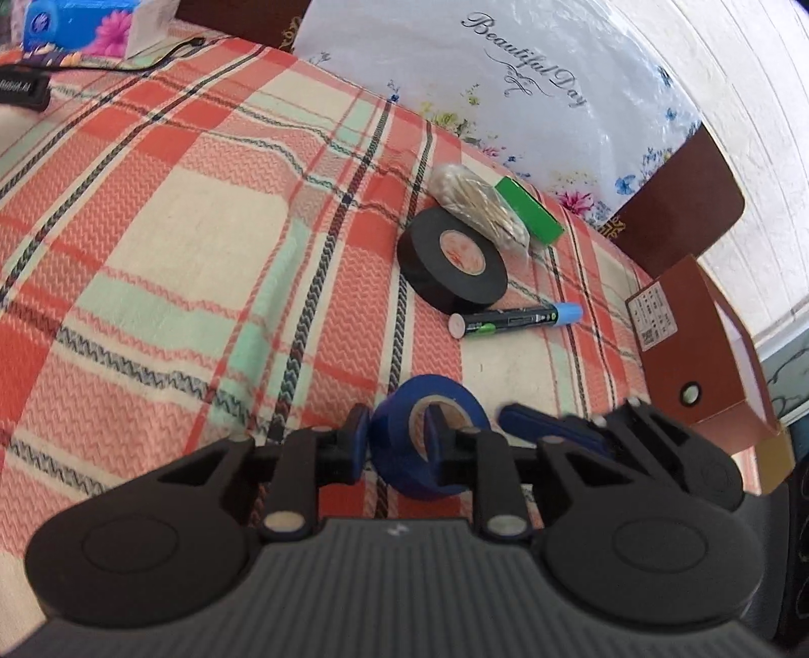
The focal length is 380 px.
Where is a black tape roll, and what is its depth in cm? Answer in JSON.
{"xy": [456, 270], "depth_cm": 22.6}
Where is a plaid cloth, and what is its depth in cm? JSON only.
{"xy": [203, 220], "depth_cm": 17.0}
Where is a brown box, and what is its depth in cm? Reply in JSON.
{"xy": [698, 350], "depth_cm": 28.3}
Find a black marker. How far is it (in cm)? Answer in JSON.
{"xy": [484, 323], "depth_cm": 22.1}
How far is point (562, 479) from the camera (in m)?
0.072
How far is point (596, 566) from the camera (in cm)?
4.5
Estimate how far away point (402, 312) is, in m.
0.210
